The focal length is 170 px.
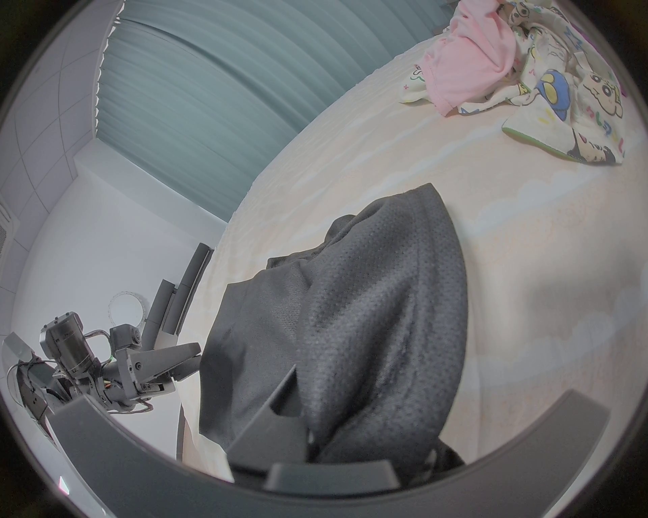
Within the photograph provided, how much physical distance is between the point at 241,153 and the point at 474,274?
76.17 inches

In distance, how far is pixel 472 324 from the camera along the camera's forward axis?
0.062m

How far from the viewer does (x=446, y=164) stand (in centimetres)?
10.8

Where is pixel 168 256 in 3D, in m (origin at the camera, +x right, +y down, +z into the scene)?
(-1.999, -0.049, 1.810)

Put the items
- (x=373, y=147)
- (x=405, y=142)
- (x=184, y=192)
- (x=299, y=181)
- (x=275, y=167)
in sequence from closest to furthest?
(x=405, y=142)
(x=373, y=147)
(x=299, y=181)
(x=275, y=167)
(x=184, y=192)

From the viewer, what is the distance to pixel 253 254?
0.327m

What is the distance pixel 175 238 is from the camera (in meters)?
1.899

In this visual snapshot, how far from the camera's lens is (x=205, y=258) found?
2044 mm

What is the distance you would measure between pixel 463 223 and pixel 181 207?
2731mm

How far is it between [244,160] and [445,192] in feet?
6.265

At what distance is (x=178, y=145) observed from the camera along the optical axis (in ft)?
4.269

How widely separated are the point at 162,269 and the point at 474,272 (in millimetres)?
2711

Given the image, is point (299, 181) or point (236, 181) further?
point (236, 181)

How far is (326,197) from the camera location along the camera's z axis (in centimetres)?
22.1

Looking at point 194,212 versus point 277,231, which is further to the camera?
point 194,212

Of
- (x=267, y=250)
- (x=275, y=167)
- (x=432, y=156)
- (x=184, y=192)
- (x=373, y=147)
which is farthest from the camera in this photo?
(x=184, y=192)

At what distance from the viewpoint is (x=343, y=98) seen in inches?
25.39

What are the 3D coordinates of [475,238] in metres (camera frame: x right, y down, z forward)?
(0.083, -0.012, 0.077)

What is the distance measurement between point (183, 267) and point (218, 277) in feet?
6.831

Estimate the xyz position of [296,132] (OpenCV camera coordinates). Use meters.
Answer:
(-0.226, -1.054, 1.249)

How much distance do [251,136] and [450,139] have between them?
1.716 m

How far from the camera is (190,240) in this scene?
196.7 cm

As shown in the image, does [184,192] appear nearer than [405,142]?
No
